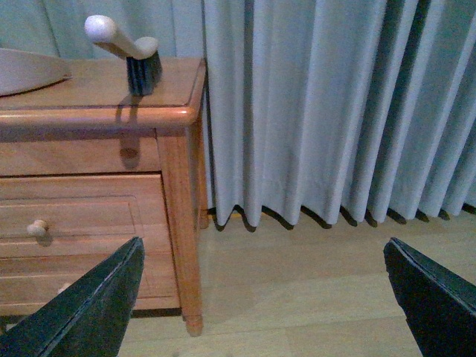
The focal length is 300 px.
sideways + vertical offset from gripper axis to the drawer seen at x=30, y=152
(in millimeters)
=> 291 millimeters left and 95 millimeters down
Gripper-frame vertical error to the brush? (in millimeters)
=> 22 millimeters up
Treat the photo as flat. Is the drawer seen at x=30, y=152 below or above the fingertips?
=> above
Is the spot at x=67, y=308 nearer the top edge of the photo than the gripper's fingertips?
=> no
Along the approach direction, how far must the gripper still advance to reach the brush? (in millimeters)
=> 344 millimeters
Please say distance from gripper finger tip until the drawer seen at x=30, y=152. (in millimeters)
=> 420 millimeters
